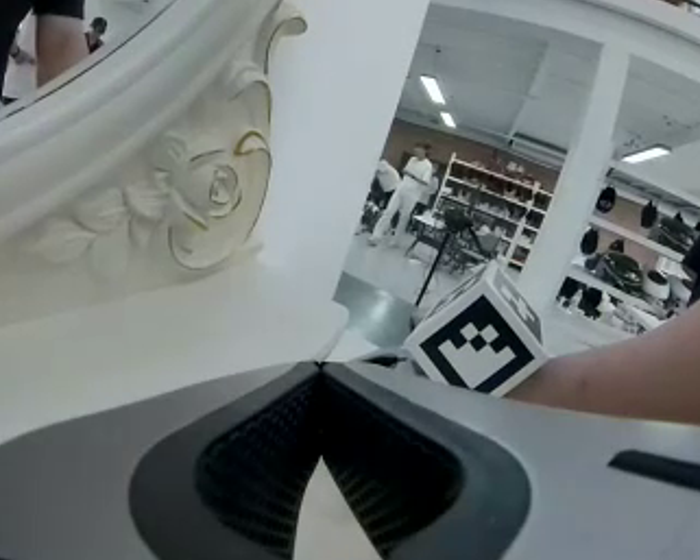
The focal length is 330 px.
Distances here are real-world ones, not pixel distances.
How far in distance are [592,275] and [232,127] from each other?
2.817 meters

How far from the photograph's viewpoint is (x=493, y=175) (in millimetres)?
4265

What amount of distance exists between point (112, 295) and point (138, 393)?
85mm

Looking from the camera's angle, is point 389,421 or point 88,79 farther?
point 88,79

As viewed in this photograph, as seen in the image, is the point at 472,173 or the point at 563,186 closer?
the point at 563,186

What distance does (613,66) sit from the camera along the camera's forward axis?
62.54 inches

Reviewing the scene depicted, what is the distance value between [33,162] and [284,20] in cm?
21.5

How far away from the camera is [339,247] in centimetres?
72.8

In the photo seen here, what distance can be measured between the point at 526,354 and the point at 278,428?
165 mm

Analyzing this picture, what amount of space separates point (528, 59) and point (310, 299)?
329.2 centimetres

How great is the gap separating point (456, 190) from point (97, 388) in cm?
480.1

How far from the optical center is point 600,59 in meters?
1.614

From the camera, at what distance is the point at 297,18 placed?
0.716 ft

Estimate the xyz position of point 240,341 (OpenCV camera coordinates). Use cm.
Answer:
(-8.5, 5.0, 25.6)

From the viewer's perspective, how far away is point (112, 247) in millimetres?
195

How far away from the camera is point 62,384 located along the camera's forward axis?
15.6cm

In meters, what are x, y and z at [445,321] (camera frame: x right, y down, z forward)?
(0.059, 0.027, 0.205)

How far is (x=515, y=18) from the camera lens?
176.0 centimetres

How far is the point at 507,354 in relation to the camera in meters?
0.198

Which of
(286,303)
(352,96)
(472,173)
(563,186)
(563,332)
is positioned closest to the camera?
(286,303)

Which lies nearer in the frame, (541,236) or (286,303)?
(286,303)

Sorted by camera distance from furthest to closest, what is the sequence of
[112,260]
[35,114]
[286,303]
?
1. [286,303]
2. [112,260]
3. [35,114]

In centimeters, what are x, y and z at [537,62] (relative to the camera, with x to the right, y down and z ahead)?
(176.6, -187.9, 234.5)
